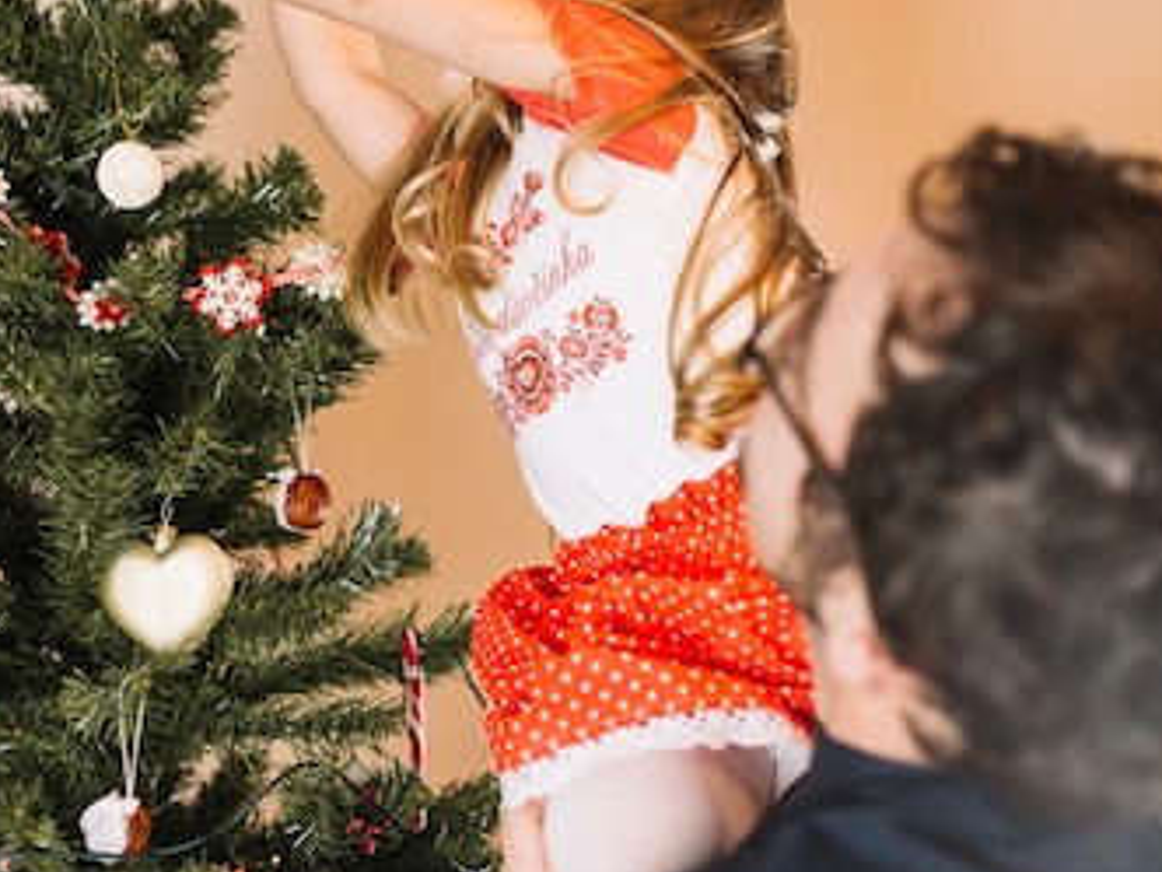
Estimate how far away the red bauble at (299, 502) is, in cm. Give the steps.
Edge pixels: (303, 468), (303, 536)
Real size ≈ 4.5 cm
Size in pixels = 536 - 468 = 68 px
Focal length ≈ 1880 px
Depth = focal length · real size / size in pixels = 1880 · 4.5 / 68 = 124.4 cm
